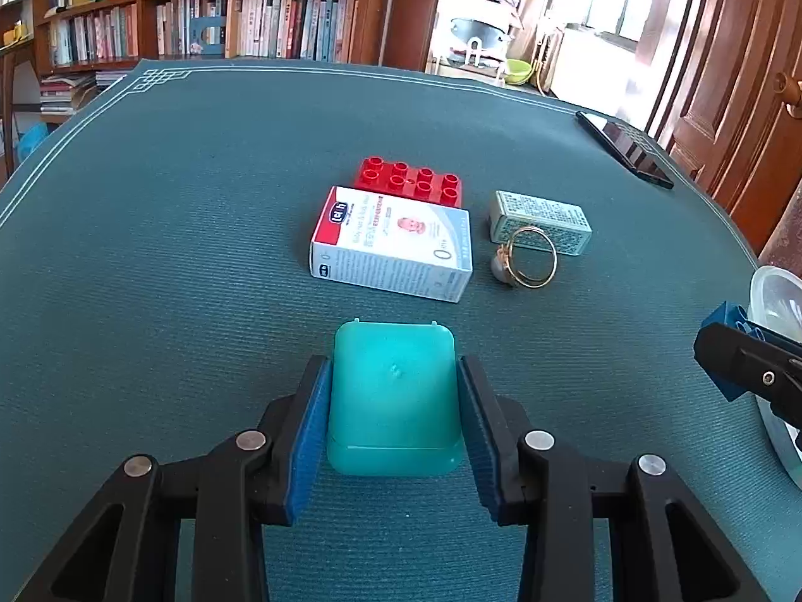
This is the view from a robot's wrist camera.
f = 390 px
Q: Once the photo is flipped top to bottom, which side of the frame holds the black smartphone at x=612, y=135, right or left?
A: Right.
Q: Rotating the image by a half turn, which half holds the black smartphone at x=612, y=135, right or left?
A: Left.
